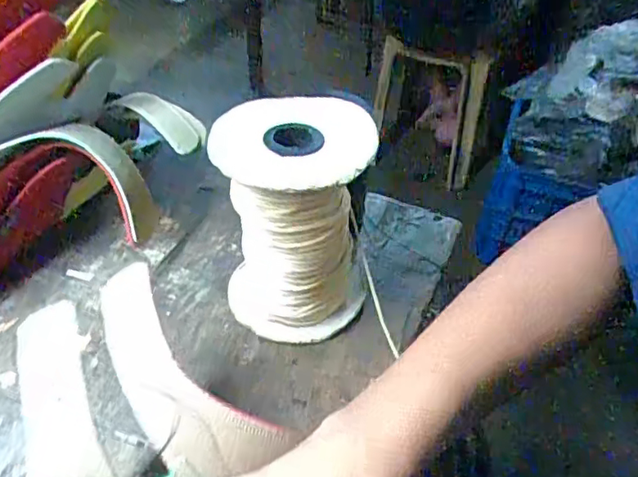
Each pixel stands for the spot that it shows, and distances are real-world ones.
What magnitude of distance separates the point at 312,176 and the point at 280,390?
159 mm

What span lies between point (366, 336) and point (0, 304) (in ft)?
0.880

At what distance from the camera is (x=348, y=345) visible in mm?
411

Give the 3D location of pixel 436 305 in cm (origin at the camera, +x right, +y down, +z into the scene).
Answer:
(9.8, 5.5, 48.9)

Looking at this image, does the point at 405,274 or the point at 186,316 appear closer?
the point at 186,316

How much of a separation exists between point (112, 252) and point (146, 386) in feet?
0.652

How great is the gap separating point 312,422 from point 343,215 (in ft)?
0.432

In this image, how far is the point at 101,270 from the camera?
46.0 centimetres

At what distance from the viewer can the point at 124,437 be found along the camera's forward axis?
296 millimetres

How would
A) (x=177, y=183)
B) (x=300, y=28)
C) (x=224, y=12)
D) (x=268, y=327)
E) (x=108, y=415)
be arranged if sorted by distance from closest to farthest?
(x=108, y=415), (x=300, y=28), (x=224, y=12), (x=268, y=327), (x=177, y=183)

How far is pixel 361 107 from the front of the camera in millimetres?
374

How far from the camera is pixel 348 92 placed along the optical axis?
1.209ft

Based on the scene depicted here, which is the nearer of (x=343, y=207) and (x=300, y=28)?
(x=300, y=28)

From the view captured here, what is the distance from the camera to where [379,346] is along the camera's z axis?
16.26 inches

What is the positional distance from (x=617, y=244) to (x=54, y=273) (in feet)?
1.294

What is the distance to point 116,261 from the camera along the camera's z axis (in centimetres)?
46.8

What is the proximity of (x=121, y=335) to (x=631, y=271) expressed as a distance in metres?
0.278

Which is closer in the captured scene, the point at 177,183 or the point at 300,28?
the point at 300,28

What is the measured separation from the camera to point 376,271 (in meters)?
0.485

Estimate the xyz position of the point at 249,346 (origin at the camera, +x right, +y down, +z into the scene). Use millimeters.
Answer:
(-49, 76, 410)

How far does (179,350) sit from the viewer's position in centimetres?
40.0

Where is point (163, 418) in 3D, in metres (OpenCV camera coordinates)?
(-0.079, 0.092, 0.300)

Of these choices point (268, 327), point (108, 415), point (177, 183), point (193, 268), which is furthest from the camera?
point (177, 183)
